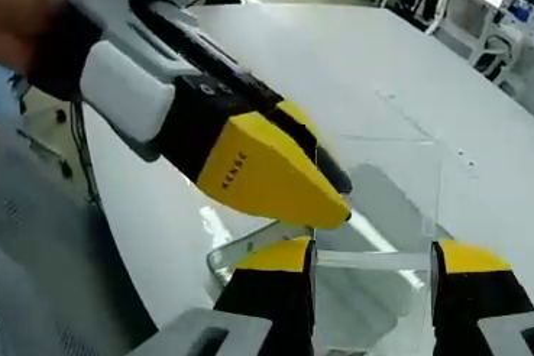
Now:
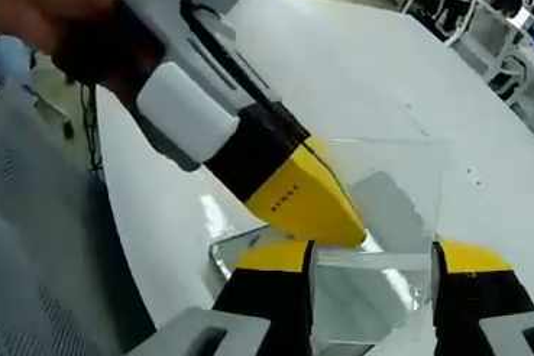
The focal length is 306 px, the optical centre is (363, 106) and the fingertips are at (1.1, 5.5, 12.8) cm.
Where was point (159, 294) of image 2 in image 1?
[161, 301]
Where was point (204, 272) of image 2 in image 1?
[207, 283]
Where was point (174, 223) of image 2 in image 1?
[169, 232]
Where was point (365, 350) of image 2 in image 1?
[371, 343]
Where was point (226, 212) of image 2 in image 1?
[224, 222]
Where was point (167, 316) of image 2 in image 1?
[168, 318]
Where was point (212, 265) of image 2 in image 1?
[213, 275]
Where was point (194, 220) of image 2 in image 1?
[191, 231]
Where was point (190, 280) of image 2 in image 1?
[193, 289]
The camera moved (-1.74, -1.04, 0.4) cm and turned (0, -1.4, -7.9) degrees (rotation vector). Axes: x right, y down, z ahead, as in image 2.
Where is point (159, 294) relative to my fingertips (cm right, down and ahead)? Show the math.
Match in image 1: (161, 301)
Lens distortion: too large to triangulate
Depth ≈ 20.1 cm
Right of the camera ≈ -19.4 cm
Down from the camera ≈ 17.9 cm
Offset = (right, down, depth) − fingertips = (-19.4, 17.9, 20.1) − (1.1, 5.5, 12.8) = (-20.5, 12.4, 7.3) cm
Between the fingers? no
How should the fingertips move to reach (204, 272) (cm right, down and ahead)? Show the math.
Match in image 1: (207, 283)
Lens distortion: too large to triangulate
Depth ≈ 24.6 cm
Right of the camera ≈ -16.1 cm
Down from the camera ≈ 16.9 cm
Offset = (right, down, depth) − fingertips = (-16.1, 16.9, 24.6) − (1.1, 5.5, 12.8) = (-17.2, 11.4, 11.8) cm
Between the fingers? no
